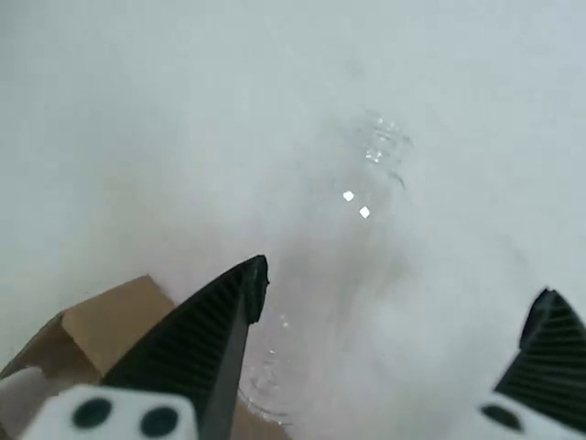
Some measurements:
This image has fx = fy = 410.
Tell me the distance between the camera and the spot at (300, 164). 193 millimeters.
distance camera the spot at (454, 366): 185 millimeters.
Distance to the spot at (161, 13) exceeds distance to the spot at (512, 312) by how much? 27 millimeters.
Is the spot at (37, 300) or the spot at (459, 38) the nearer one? The spot at (459, 38).
